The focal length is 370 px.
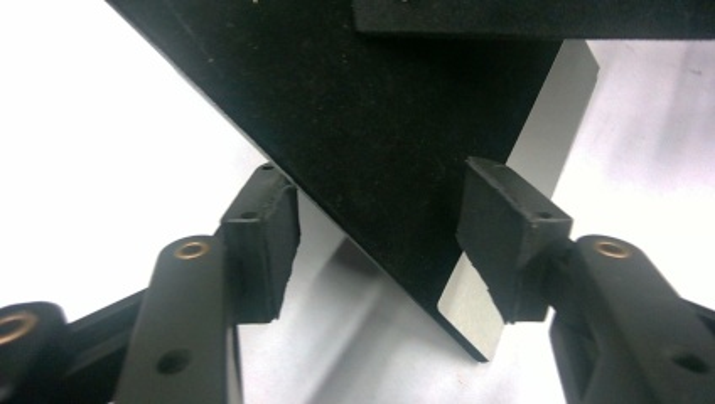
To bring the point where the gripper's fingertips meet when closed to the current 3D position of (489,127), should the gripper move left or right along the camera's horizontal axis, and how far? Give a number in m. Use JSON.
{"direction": "right", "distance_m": 0.037}

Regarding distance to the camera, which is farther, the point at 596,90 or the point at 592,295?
the point at 596,90

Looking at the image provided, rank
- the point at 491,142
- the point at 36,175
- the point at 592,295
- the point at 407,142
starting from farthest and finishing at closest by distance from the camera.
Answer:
the point at 36,175
the point at 491,142
the point at 407,142
the point at 592,295

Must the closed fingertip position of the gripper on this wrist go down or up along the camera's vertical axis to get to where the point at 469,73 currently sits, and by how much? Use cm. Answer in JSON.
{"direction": "up", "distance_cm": 3.4}

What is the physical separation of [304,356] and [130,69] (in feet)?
0.491

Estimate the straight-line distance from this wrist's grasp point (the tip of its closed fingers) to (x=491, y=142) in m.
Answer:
0.041

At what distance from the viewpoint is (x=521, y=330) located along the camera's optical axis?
0.389 feet

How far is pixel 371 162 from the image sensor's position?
0.290 ft

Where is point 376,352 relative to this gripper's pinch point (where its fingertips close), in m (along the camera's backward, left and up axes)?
(-0.006, -0.001, -0.051)

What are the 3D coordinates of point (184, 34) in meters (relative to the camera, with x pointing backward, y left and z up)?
(-0.066, 0.032, 0.031)

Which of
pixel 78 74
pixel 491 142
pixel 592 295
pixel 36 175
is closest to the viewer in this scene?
pixel 592 295

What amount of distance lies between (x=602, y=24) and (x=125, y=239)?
0.155m

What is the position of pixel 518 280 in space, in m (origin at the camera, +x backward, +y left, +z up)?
(-0.072, -0.032, -0.015)

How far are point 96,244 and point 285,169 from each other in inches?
3.55

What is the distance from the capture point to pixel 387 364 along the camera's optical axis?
0.112 meters

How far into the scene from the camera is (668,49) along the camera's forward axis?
0.204 metres

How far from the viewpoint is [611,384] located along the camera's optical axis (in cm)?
4.8

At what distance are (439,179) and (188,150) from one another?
10.2 cm

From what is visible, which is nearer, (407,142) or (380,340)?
(407,142)

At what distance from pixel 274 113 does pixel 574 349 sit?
7.0 centimetres

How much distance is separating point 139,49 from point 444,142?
158 mm

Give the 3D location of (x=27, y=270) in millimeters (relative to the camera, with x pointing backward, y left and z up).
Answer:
(-118, 107, -22)

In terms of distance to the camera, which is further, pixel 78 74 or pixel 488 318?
pixel 78 74

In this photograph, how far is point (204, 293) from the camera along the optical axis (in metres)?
0.058

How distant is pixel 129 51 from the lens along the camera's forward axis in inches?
6.78

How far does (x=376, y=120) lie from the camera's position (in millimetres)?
89

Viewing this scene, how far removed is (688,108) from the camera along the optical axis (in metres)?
0.180
